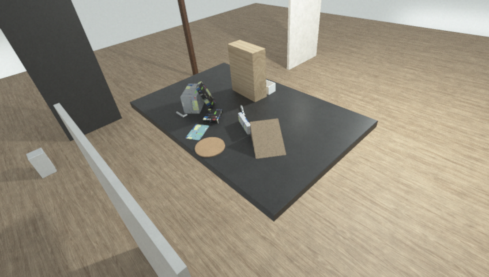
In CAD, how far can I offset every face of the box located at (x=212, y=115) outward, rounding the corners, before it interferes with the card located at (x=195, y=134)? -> ~1.5 centimeters
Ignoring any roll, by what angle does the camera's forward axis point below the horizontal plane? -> ~38 degrees
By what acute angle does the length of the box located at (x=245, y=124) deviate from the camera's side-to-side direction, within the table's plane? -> ~70 degrees
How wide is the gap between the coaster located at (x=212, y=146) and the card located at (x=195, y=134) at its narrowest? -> ~1.1 centimeters
